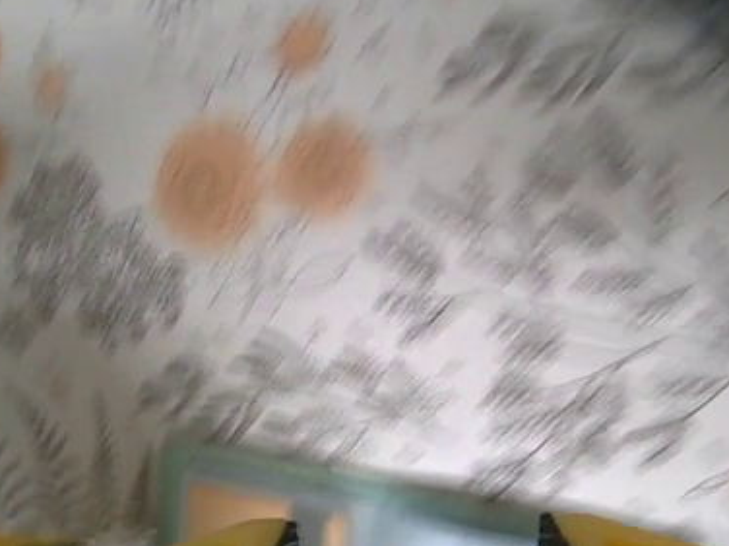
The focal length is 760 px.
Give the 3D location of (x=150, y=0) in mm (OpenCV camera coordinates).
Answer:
(-70, -89, 251)

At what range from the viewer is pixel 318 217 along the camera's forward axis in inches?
8.78

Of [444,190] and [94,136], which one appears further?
[94,136]

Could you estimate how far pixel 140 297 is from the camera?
25.4 cm

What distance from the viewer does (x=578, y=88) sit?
7.39 inches

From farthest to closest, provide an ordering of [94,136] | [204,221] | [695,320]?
1. [94,136]
2. [204,221]
3. [695,320]

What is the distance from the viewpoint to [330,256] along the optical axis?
0.727ft

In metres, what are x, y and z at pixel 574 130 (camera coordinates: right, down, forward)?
(0.053, -0.036, 0.189)

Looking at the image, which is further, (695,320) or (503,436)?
(503,436)

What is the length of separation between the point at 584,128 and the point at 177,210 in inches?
5.15

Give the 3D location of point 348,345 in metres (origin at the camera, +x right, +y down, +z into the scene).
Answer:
(-0.005, 0.021, 0.219)

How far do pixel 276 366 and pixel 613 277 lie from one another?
0.338ft

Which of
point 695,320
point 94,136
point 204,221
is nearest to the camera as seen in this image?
point 695,320

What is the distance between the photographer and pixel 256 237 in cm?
23.3

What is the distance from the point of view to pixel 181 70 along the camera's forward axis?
0.24m

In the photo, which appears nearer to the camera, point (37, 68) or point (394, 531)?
point (394, 531)

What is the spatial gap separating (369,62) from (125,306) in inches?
4.57

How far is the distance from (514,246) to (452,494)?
0.228ft

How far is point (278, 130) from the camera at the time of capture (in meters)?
0.23

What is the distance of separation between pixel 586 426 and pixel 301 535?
0.282 feet

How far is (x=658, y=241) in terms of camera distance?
18.0 cm

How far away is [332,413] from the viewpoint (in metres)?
0.22

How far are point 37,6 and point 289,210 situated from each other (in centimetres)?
13.0
